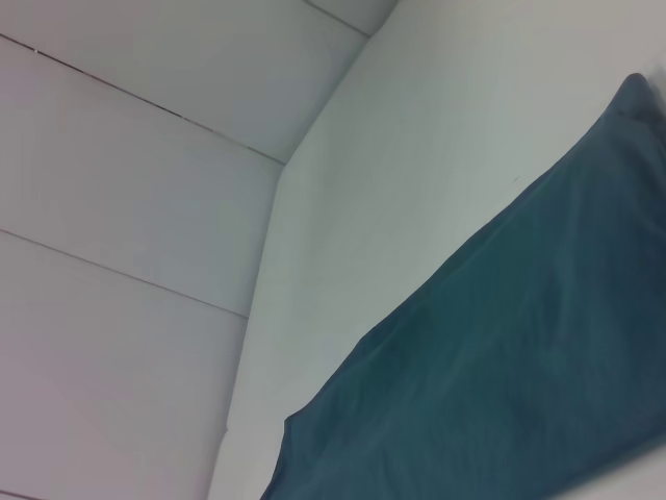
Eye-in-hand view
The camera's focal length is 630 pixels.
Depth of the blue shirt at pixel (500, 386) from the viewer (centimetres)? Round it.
approximately 42 centimetres

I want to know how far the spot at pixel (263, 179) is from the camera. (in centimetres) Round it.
approximately 136 centimetres

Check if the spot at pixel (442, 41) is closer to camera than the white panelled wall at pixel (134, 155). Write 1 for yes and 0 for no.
1

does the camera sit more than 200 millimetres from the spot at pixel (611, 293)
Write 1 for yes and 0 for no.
1

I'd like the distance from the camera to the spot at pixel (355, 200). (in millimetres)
approximately 852 millimetres

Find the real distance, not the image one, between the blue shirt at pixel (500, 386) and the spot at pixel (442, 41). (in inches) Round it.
approximately 20 inches

